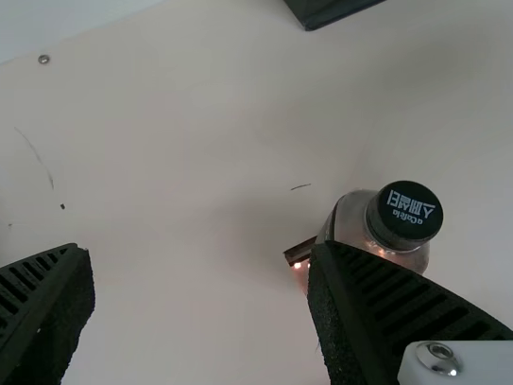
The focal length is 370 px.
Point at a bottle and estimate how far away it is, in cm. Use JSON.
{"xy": [392, 222], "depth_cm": 21.2}
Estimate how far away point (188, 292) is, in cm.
36.2
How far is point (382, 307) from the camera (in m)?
0.087
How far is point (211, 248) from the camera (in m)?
0.376
